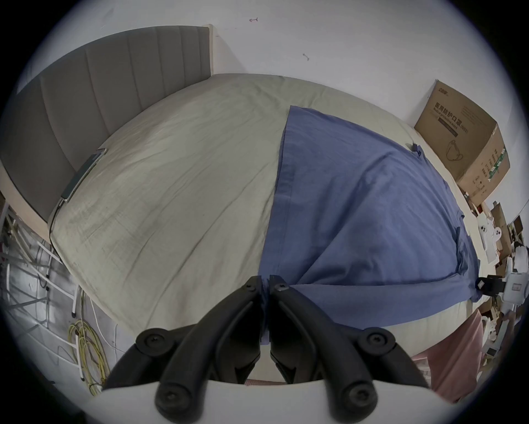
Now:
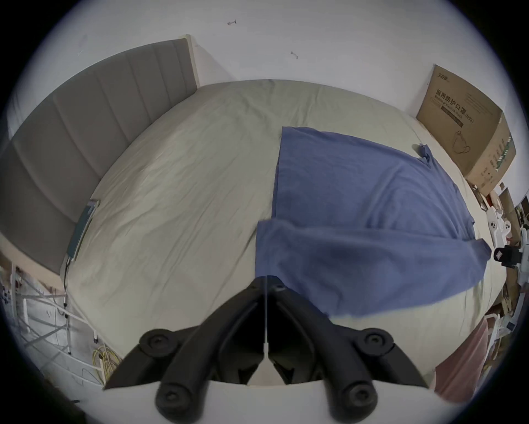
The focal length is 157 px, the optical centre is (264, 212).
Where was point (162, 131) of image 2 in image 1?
[177, 101]
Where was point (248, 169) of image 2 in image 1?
[258, 128]
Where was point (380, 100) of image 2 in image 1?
[380, 106]
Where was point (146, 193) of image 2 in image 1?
[160, 140]
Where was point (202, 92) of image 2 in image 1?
[215, 78]
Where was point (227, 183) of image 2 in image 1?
[239, 135]
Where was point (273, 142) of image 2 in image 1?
[281, 115]
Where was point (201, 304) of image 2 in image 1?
[202, 220]
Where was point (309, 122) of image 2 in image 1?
[314, 107]
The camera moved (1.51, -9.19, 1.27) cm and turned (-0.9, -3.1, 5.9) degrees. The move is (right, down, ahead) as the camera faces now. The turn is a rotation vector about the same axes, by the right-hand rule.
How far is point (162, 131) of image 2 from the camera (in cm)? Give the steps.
Same point in image 1: (177, 101)
Lens distortion: too large to triangulate
Estimated depth ~ 38.5 cm
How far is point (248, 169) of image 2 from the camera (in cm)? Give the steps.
Same point in image 1: (258, 128)
Lens distortion: too large to triangulate
Estimated depth ~ 26.2 cm
